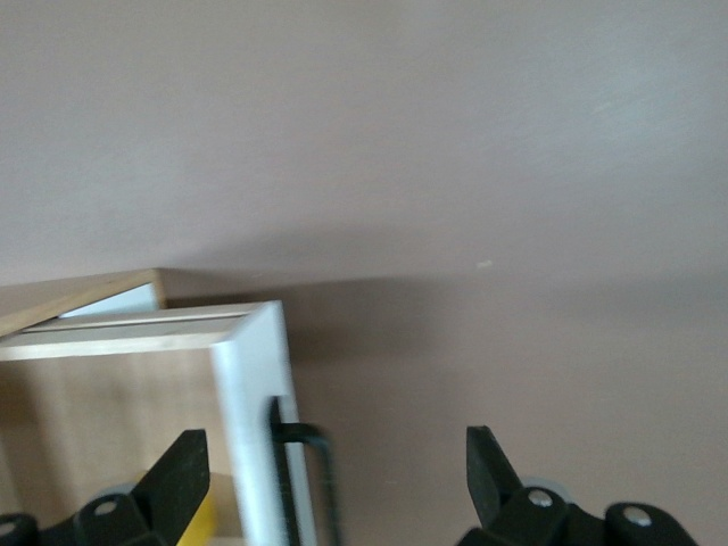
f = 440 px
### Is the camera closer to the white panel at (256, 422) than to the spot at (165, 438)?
Yes.

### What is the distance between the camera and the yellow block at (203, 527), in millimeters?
That's 320 millimeters.

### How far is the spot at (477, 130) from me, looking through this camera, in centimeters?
It's 35.8 centimeters away.

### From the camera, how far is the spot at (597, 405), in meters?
About 0.390 meters.

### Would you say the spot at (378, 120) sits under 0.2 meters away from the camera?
No.

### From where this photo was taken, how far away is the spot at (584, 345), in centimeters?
Roughly 38.1 centimeters.

